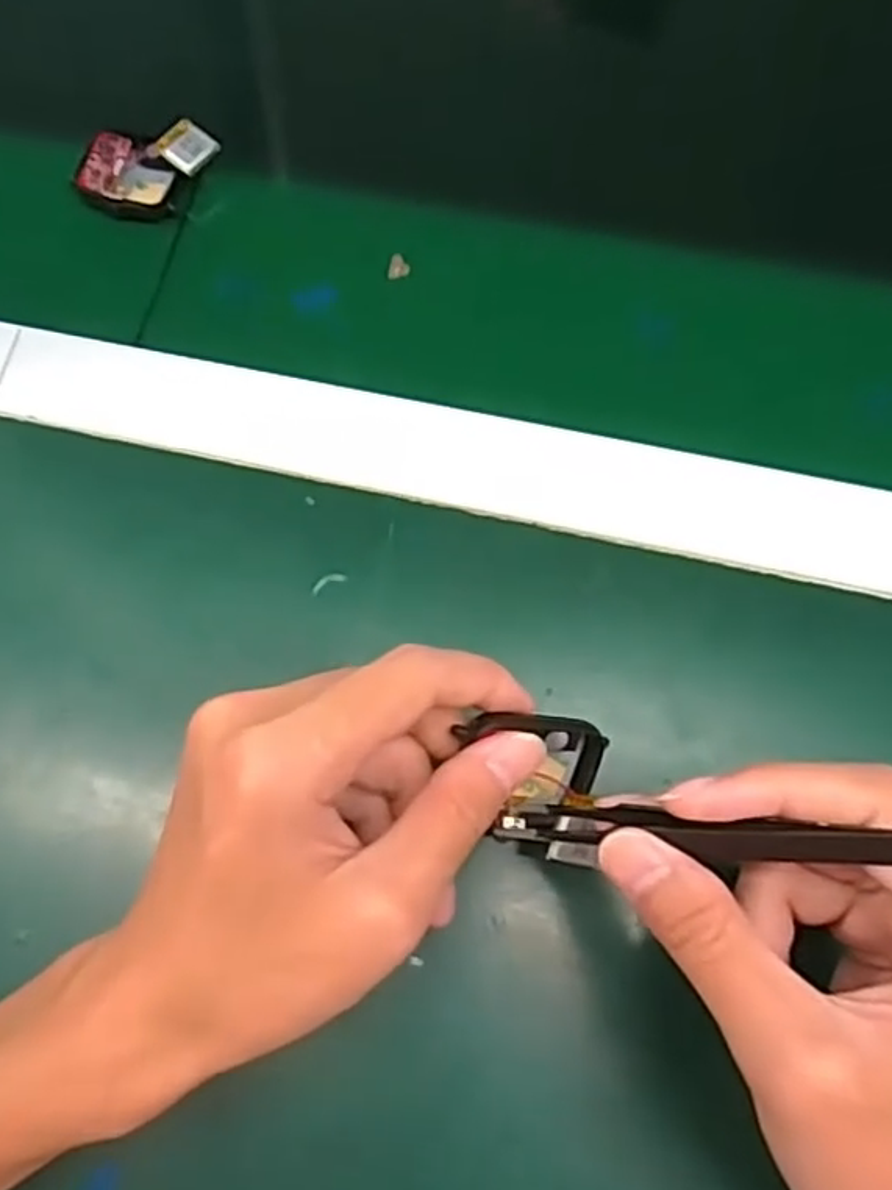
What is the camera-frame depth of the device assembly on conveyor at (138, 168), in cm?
38.6
